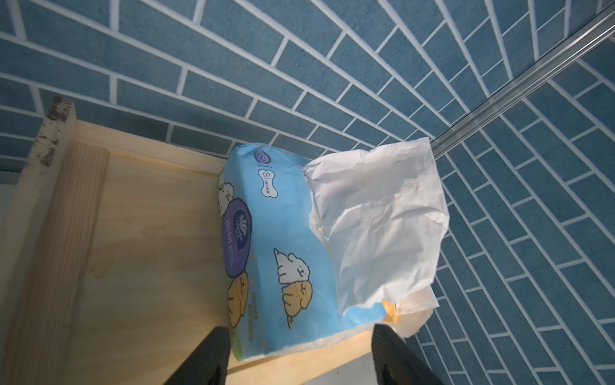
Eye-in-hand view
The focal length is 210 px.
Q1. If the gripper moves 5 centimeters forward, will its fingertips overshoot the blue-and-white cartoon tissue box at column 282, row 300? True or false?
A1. True.

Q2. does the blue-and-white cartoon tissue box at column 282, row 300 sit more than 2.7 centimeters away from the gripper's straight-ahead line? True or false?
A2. False.

